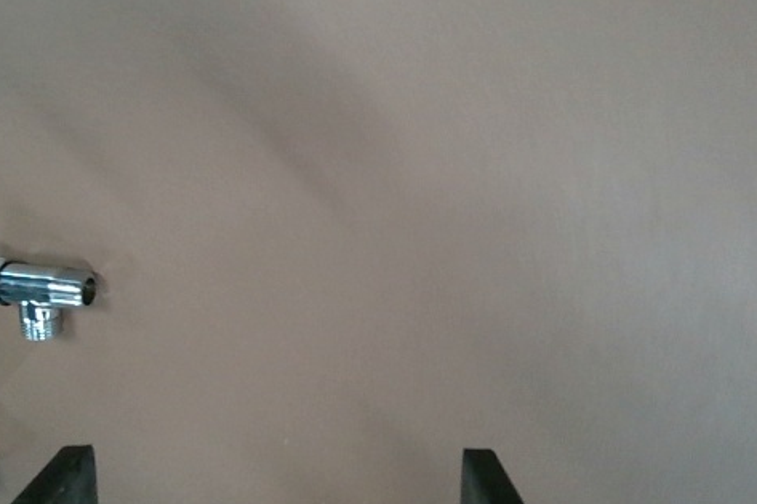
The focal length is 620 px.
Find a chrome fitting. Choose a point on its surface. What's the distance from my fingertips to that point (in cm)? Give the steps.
Where the fingertips would meet: pixel (278, 482), depth ≈ 16.4 cm
Chrome fitting: pixel (44, 290), depth ≈ 30.6 cm
Ahead = object depth - fingertip depth = 30.6 - 16.4 = 14.2 cm
Right of the fingertips ≈ -12.5 cm
Down from the fingertips ≈ -4.2 cm
Total distance = √(ahead² + right² + down²) = √(14.2² + (-12.5)² + (-4.2)²) = 19.4 cm
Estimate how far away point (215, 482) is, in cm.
34.2
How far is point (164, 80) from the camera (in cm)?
28.3
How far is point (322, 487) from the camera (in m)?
0.330
